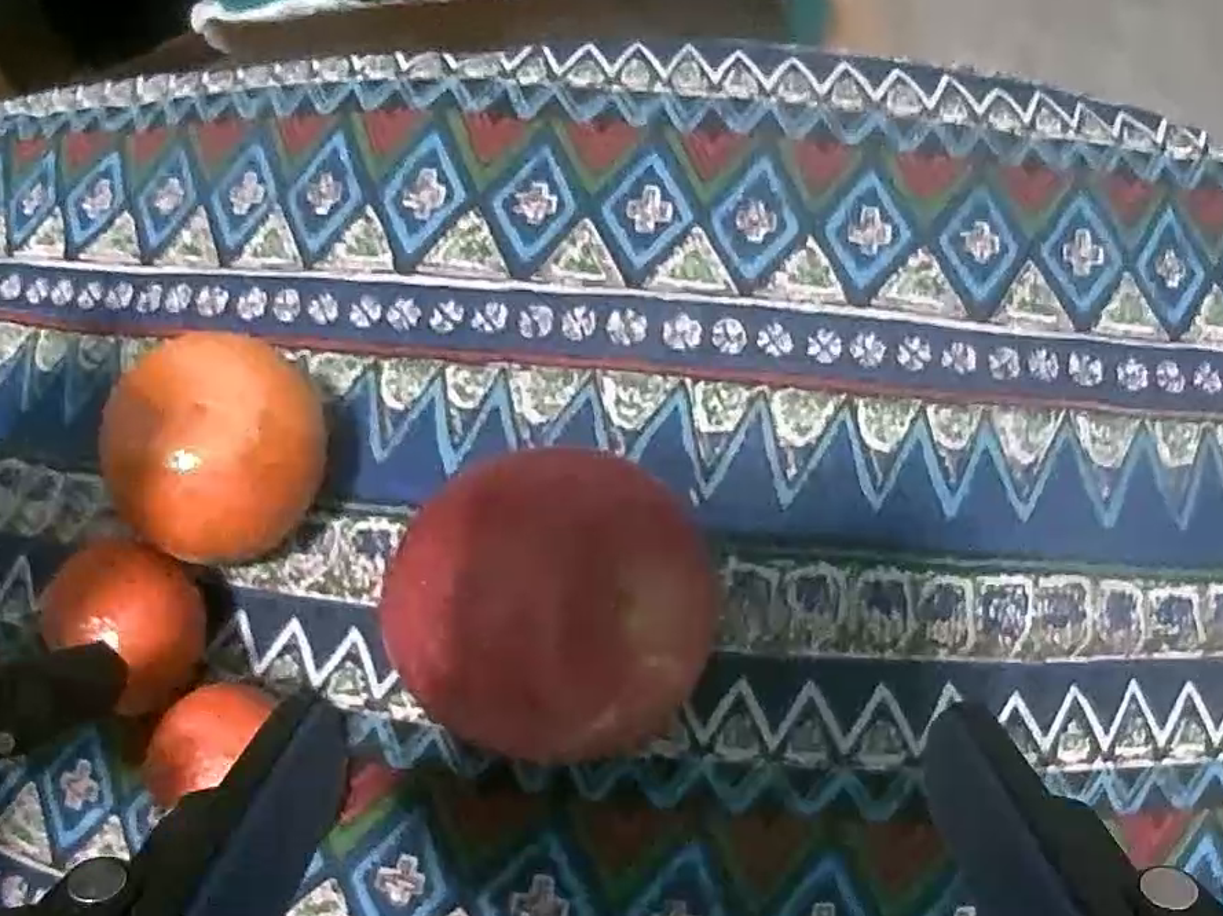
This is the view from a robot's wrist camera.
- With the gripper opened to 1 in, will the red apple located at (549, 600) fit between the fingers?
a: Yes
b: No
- b
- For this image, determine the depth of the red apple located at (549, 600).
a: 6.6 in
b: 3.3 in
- a
